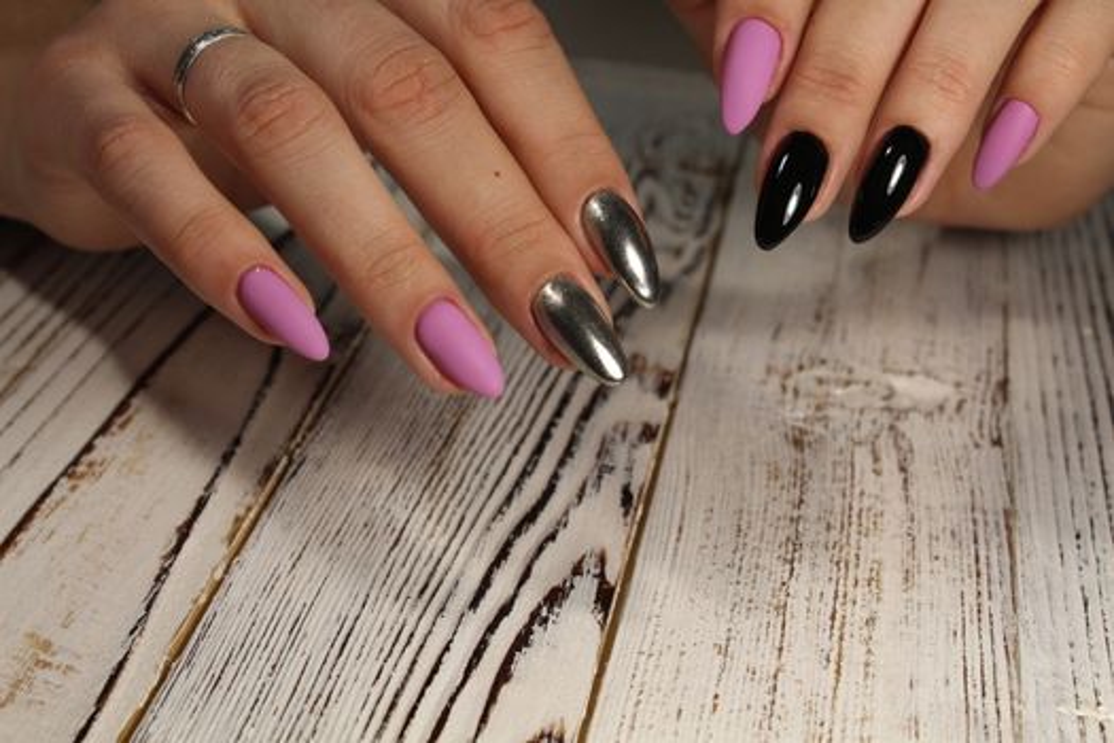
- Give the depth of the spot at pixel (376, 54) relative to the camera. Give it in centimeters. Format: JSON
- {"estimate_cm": 35.6}
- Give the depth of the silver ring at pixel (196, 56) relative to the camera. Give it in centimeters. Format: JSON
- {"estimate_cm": 35.7}
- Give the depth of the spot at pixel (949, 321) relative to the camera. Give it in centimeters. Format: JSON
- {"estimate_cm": 39.7}
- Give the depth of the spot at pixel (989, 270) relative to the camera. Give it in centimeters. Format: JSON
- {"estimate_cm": 41.5}
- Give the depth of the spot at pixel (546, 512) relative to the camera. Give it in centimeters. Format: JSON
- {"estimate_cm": 34.3}
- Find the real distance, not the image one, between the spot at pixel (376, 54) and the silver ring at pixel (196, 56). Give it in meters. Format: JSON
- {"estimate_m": 0.029}
